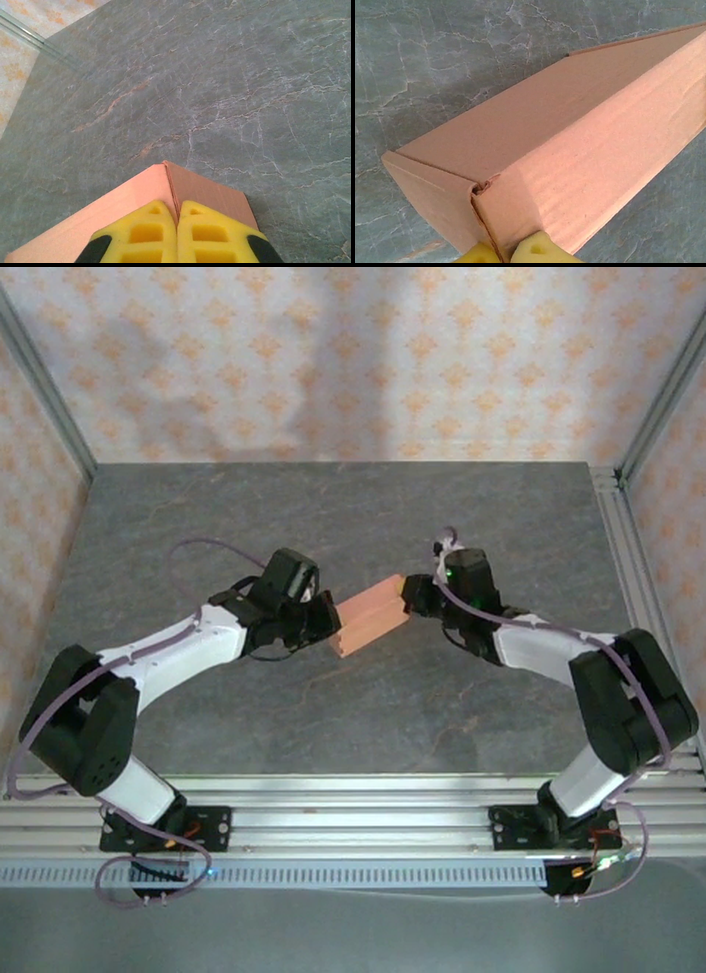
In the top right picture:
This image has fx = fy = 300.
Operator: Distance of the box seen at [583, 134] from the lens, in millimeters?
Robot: Approximately 101 millimeters.
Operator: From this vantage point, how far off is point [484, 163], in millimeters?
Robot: Approximately 90 millimeters.
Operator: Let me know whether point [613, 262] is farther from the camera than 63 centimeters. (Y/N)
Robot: N.
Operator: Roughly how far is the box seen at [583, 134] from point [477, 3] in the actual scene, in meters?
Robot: Approximately 0.123 meters.
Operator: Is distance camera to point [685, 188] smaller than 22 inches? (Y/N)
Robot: Y.
